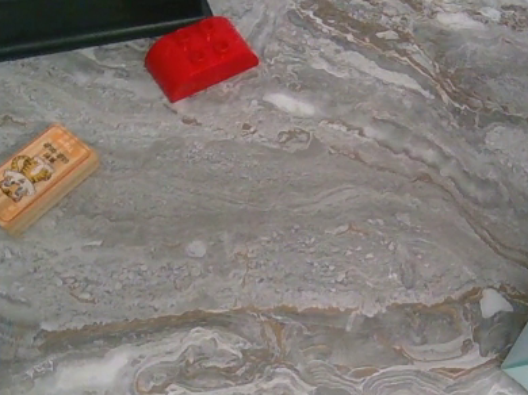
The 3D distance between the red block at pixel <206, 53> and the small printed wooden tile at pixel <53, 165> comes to 0.11 m.
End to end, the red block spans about 0.06 m.
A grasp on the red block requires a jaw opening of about 0.04 m.
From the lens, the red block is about 0.32 m away.
